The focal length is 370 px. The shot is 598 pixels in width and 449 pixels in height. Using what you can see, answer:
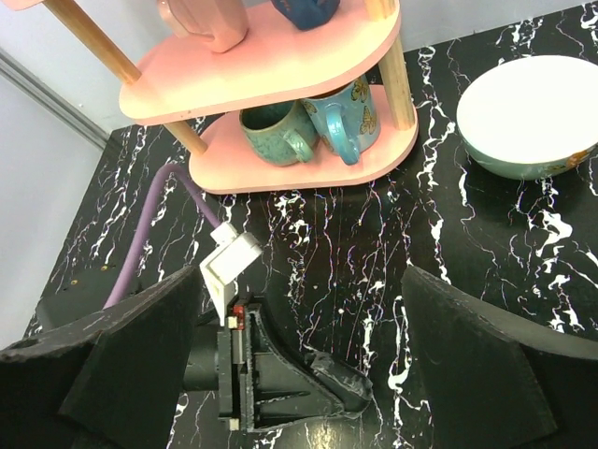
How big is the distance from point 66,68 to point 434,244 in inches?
30.05

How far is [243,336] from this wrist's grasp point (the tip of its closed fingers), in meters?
0.165

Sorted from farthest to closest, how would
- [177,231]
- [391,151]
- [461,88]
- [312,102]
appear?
[177,231] → [461,88] → [391,151] → [312,102]

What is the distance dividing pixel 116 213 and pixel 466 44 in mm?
698

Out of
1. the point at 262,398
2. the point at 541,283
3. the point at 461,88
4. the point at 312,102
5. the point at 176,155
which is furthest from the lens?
the point at 176,155

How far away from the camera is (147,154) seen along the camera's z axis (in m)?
0.774

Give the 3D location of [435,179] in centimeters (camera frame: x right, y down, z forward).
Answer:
(17.7, -6.6, 48.6)

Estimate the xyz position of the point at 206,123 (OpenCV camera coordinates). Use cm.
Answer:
(-19.5, -21.4, 74.2)

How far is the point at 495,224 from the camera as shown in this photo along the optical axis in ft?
1.407

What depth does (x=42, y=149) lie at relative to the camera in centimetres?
76.3

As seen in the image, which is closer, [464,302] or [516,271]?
[464,302]

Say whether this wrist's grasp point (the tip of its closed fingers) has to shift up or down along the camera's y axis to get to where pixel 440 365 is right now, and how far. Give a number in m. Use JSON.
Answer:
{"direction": "down", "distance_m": 0.021}

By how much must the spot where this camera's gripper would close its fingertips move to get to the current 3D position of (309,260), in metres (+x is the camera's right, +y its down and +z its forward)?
(0.011, 0.024, 0.354)

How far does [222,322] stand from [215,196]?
1.235ft

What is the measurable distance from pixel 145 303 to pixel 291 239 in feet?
1.401

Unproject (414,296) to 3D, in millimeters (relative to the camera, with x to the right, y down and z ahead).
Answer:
(40, 24, 132)

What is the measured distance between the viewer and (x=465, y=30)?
580 millimetres

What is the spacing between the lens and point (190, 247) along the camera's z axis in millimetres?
599

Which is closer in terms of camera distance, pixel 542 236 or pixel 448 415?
pixel 448 415

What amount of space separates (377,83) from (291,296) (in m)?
0.375

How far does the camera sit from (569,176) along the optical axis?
0.422 m

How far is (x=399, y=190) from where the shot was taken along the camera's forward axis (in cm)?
50.0

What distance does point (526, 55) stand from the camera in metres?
0.522

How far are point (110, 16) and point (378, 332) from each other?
657 millimetres

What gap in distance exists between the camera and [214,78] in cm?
44.7

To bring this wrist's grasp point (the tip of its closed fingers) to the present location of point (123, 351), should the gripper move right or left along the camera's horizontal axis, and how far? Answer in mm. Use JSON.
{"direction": "left", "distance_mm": 42}

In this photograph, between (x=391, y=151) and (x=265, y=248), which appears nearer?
(x=391, y=151)
